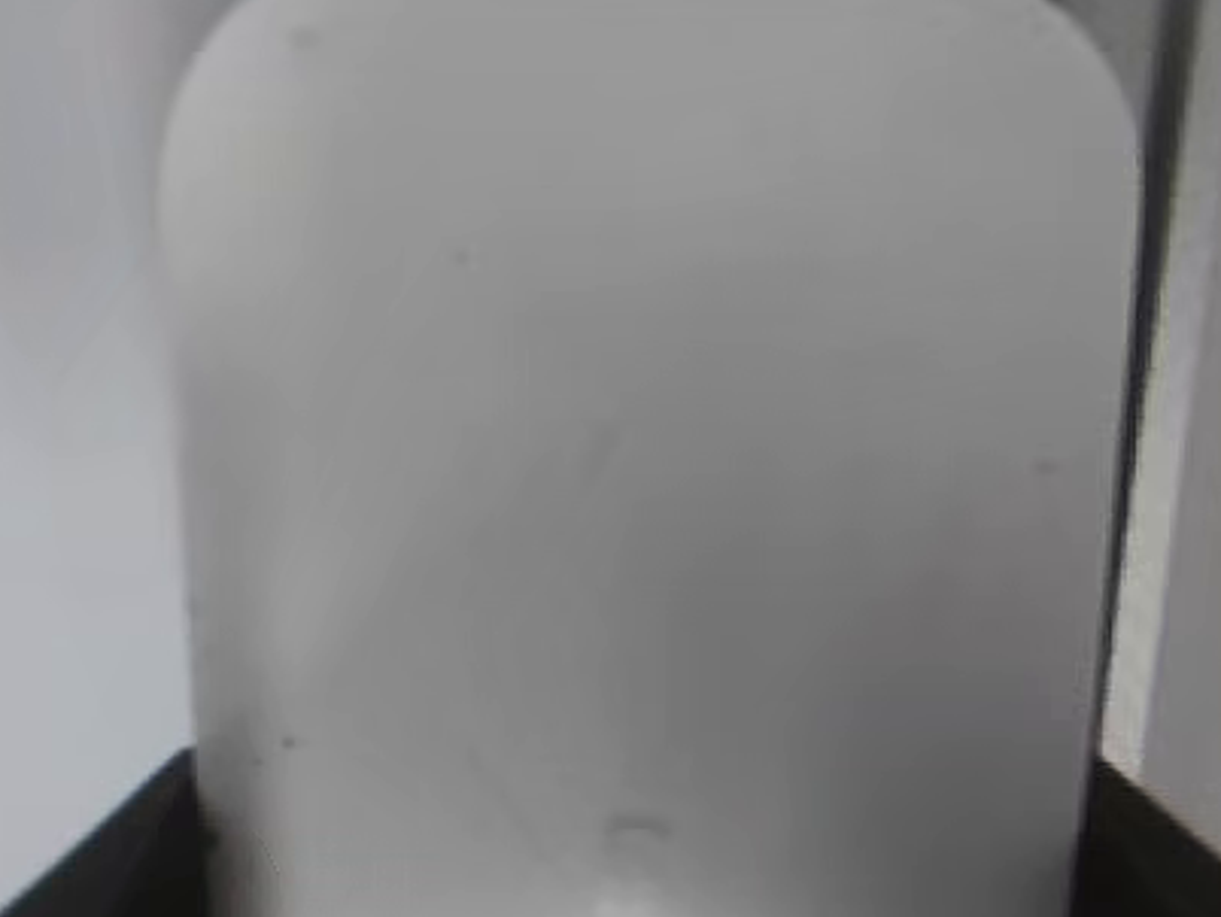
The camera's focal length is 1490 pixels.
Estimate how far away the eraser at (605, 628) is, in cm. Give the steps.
True size: about 6.1 cm
Edges: (195, 628), (1101, 628)
Apparent size = 1101 - 195 = 906 px
Distance from the camera = focal length * true size / apparent size = 1490 * 6.1 / 906 = 10.0 cm
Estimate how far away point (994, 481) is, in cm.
9.7
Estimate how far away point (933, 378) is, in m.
0.096
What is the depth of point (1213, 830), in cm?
17.8
